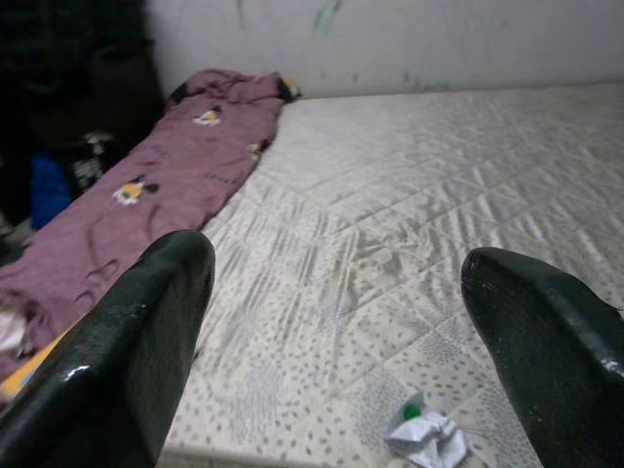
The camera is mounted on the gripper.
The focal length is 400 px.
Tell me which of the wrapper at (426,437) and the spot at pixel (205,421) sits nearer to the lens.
The wrapper at (426,437)
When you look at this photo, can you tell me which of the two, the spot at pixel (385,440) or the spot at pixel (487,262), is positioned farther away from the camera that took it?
The spot at pixel (385,440)
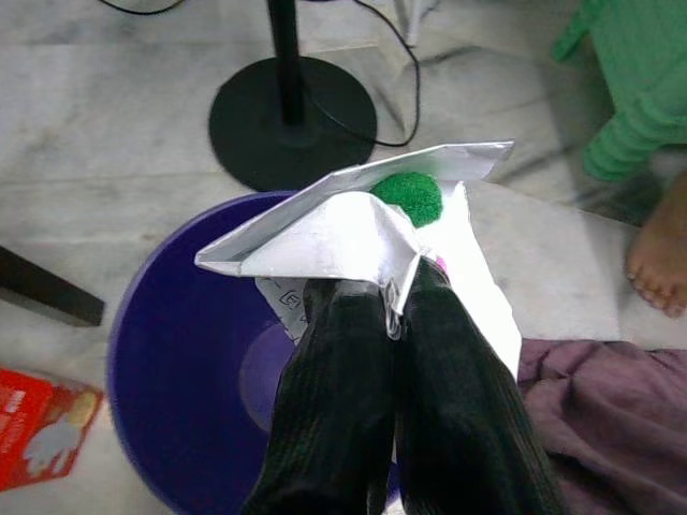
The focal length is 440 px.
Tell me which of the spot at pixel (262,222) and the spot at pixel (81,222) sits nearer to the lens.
The spot at pixel (262,222)
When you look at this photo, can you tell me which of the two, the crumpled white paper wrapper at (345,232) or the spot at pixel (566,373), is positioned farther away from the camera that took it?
The spot at pixel (566,373)
